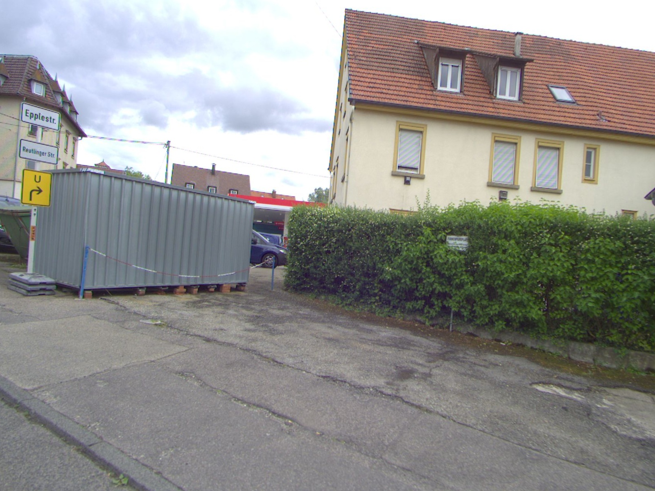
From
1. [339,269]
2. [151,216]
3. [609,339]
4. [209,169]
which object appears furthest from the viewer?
[209,169]

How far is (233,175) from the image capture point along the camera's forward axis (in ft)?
233

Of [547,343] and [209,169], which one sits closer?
[547,343]

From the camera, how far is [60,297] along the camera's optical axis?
7137 mm

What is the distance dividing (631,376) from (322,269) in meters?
6.71

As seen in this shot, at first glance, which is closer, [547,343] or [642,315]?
[642,315]

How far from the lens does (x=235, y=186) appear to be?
227 feet

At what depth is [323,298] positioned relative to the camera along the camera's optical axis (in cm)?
1059

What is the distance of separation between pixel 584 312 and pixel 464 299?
211cm

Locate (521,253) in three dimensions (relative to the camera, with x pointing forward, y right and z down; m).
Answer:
(7.44, 3.63, 0.14)

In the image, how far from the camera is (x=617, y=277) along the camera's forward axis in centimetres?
650

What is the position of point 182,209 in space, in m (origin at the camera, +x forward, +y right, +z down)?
(8.73, -3.08, -0.74)

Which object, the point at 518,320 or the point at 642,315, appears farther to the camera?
the point at 518,320

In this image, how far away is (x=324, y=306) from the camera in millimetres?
9793

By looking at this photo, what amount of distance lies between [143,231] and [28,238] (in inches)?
197

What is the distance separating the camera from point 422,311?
8.84 m

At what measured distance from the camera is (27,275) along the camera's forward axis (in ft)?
30.1

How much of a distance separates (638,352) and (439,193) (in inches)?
355

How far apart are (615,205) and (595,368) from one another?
11.3m

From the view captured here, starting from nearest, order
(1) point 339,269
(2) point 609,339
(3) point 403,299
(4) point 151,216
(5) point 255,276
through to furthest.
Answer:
1. (2) point 609,339
2. (4) point 151,216
3. (3) point 403,299
4. (1) point 339,269
5. (5) point 255,276

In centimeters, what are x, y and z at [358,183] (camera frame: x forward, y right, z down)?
(1441, 113, -213)

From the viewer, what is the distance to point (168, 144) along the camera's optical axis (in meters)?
39.4

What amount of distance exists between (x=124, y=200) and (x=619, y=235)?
8957 millimetres
